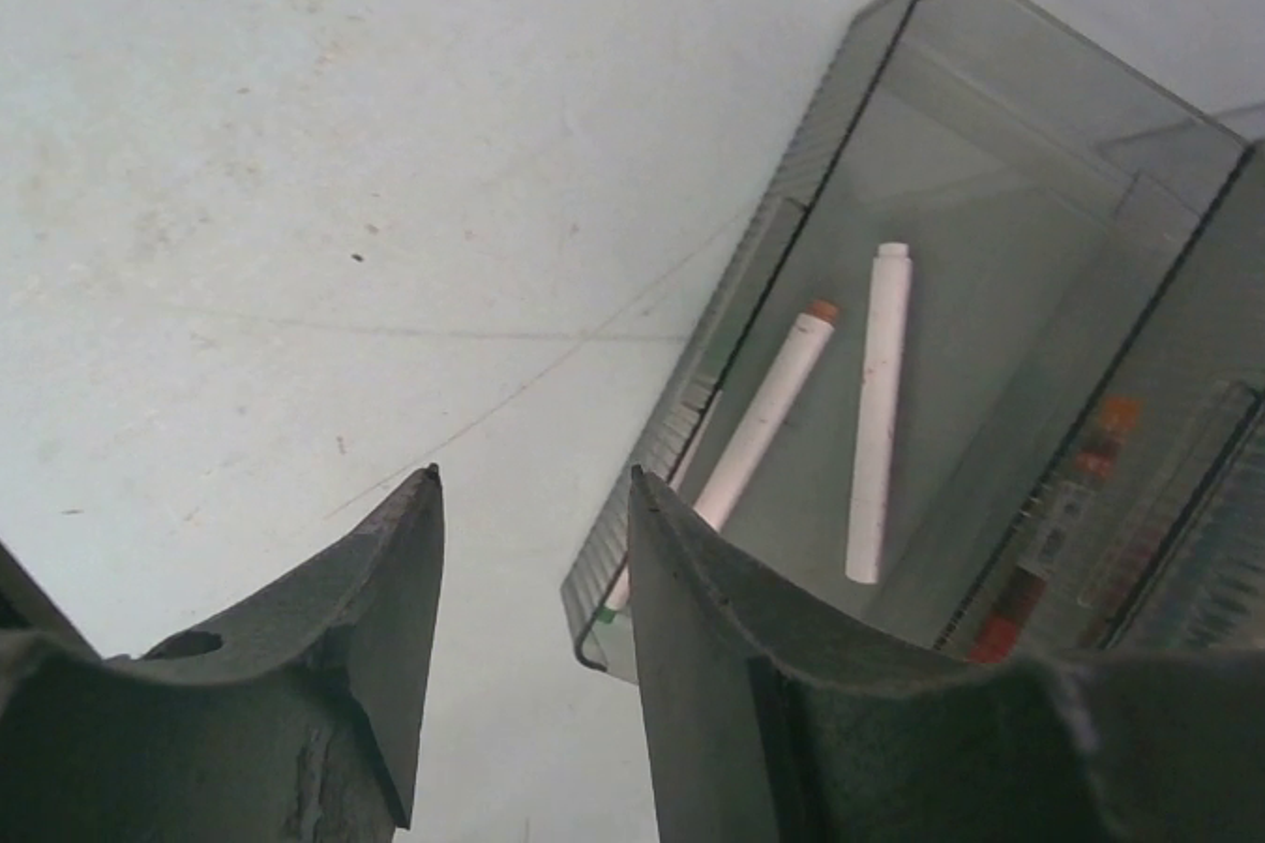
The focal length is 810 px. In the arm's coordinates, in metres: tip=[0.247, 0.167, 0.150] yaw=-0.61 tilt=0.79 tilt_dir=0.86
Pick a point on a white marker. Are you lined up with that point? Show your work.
White marker: at (891, 266)
Where the gripper would land if it went straight down: (495, 398)
Offset right in the image: about 0.136 m
Offset up in the image: about 0.048 m
Image right, in the arm's axes = (cos(yaw), sin(yaw)) = (cos(-0.61), sin(-0.61)) = (0.820, -0.573)
Image up, in the arm's axes = (-sin(yaw), cos(yaw)) = (0.573, 0.820)
Move = offset right * image right + offset up * image up = 0.136 * (0.820, -0.573) + 0.048 * (0.573, 0.820) = (0.139, -0.039) m
New position = tip + move = (0.247, 0.167) + (0.139, -0.039) = (0.386, 0.128) m
Length of the move = sqrt(0.139^2 + (-0.039)^2) = 0.144 m
Lined up (within 0.02 m)? 0.144 >= 0.02, so no
